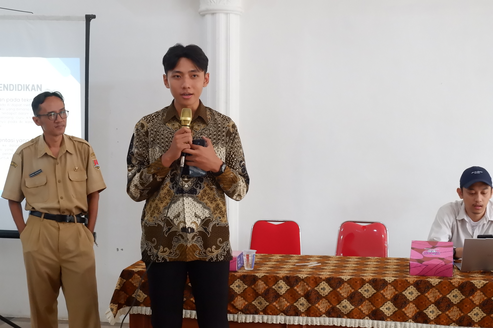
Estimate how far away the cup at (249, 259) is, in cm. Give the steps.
Edges: (249, 249), (246, 269)
Physical size ≈ 10.7 cm
Size in pixels = √((249 − 246)² + (269 − 249)²) = 20 px
Focal length ≈ 820 px
Depth = focal length × physical size ÷ size in pixels = 820 × 10.7 ÷ 20 = 438.7 cm
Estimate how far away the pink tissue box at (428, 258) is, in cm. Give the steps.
Edges: (409, 258), (453, 258)
Physical size ≈ 21.7 cm
Size in pixels = 453 − 409 = 44 px
Depth = focal length × physical size ÷ size in pixels = 820 × 21.7 ÷ 44 = 404.4 cm
